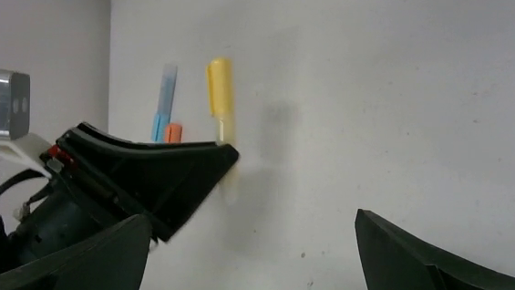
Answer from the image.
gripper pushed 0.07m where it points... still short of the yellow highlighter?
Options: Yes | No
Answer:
Yes
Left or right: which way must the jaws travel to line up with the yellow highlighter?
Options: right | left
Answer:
left
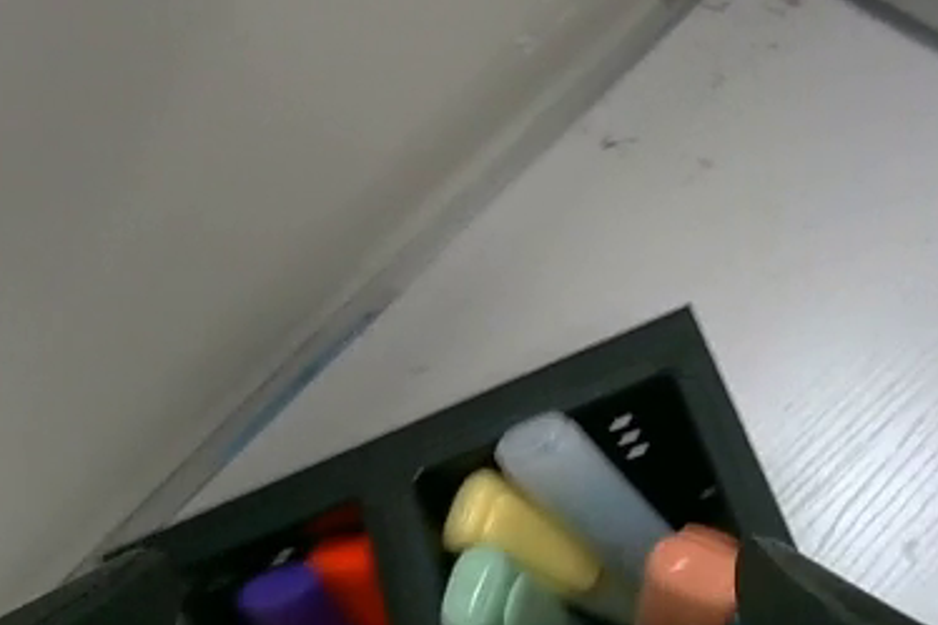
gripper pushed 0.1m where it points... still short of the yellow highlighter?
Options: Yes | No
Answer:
No
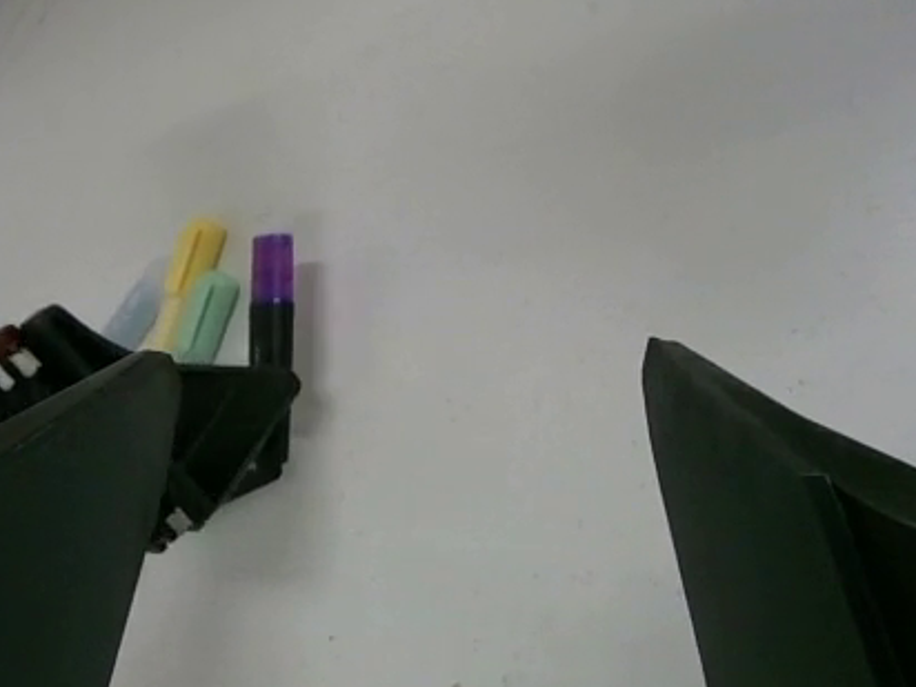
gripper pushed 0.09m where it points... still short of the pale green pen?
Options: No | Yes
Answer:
Yes
